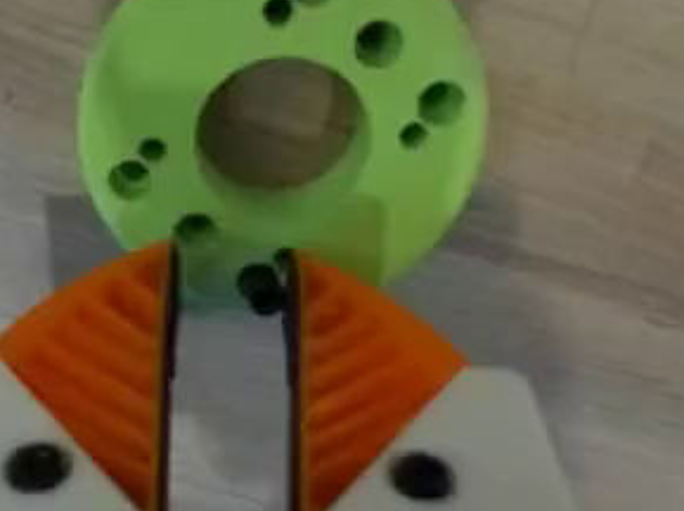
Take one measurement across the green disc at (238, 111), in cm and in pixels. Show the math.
Actual size: about 9.1 cm
Edges: (80, 130), (484, 84)
Size in pixels = sqrt((484 - 80)^2 + (130 - 84)^2) = 407 px
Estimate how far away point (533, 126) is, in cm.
20.8
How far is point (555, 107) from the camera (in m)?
0.206
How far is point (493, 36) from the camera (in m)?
0.199
